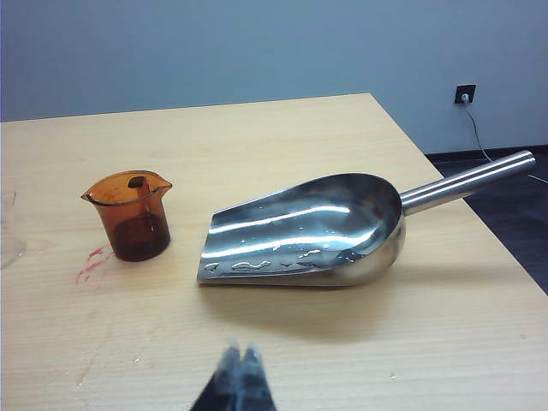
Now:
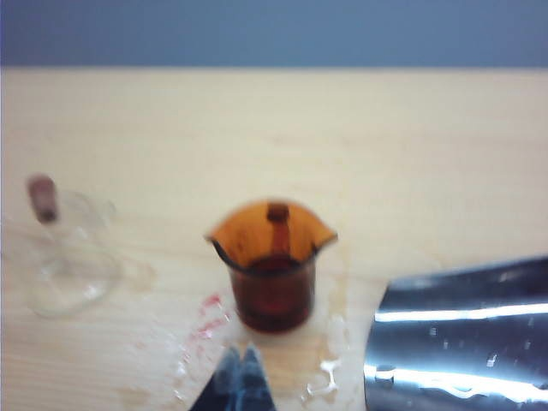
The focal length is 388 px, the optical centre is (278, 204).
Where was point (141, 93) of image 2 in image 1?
[40, 135]
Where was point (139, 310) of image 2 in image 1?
[40, 265]
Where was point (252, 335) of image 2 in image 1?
[125, 264]
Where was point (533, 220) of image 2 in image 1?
hidden
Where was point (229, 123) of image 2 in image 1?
[117, 148]
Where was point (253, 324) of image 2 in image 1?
[124, 256]
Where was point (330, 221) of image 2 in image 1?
[189, 197]
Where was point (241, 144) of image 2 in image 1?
[125, 160]
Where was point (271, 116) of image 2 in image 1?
[151, 140]
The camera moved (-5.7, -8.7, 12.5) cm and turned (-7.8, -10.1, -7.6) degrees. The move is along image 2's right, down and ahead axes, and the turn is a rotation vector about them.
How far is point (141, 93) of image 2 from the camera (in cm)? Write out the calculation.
In image 1: (40, 135)
Lens distortion: small
With the camera's turn undone = (40, 135) rotated by (7.8, 10.1, 7.6) degrees = (132, 62)
Parallax in y = 62 - 93 = -31 px
Pixels from centre = 62 - 204 = -142 px
Depth = (focal length * move down - pixels from centre * move ahead) / parallax = (388 * (-8.7) - (-142) * 12.5) / (-31) = (-3375.6 - (-1775)) / (-31) = -1600.6 / (-31) = 51.6 cm
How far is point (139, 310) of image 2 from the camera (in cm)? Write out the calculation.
In image 1: (40, 265)
Lens distortion: small
With the camera's turn undone = (40, 265) rotated by (7.8, 10.1, 7.6) degrees = (125, 184)
Parallax in y = 184 - 310 = -126 px
Pixels from centre = 184 - 204 = -20 px
Depth = (focal length * move down - pixels from centre * move ahead) / parallax = (388 * (-8.7) - (-20) * 12.5) / (-126) = (-3375.6 - (-250)) / (-126) = -3125.6 / (-126) = 24.8 cm
